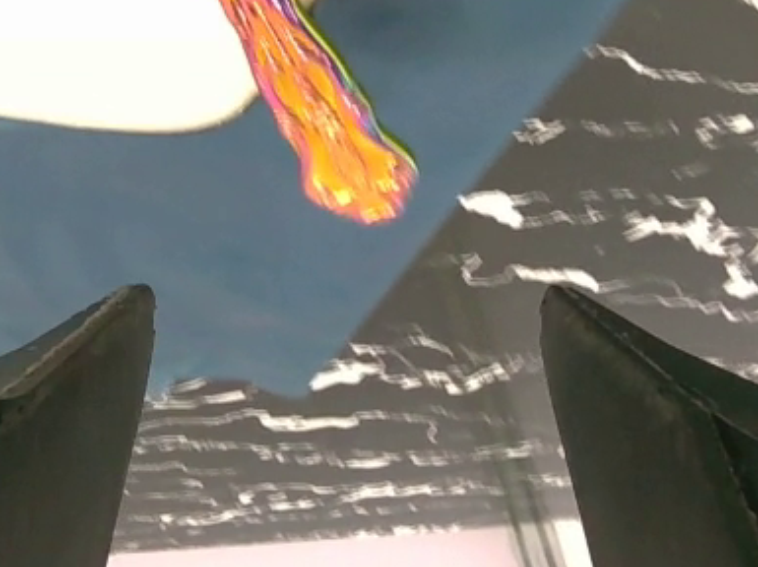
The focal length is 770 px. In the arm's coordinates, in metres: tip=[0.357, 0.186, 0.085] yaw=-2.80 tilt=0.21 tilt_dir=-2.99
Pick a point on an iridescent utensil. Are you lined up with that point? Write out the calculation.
Iridescent utensil: pixel (355, 172)
Going straight down, the gripper lands at: (314, 177)
Gap right in the image ≈ 0.009 m
Gap up in the image ≈ 0.001 m
Image right, in the arm's axes = (cos(yaw), sin(yaw)) = (cos(-2.80), sin(-2.80)) = (-0.942, -0.335)
Image up, in the arm's axes = (-sin(yaw), cos(yaw)) = (0.335, -0.942)
Move = gap right × image right + gap up × image up = 0.009 × (-0.942, -0.335) + 0.001 × (0.335, -0.942) = (-0.008, -0.004) m
Target = tip + move = (0.357, 0.186) + (-0.008, -0.004) = (0.349, 0.182) m
Length of the move = √((-0.008)² + (-0.004)²) = 0.009 m
Lined up (within 0.02 m)? 0.009 < 0.02, so yes
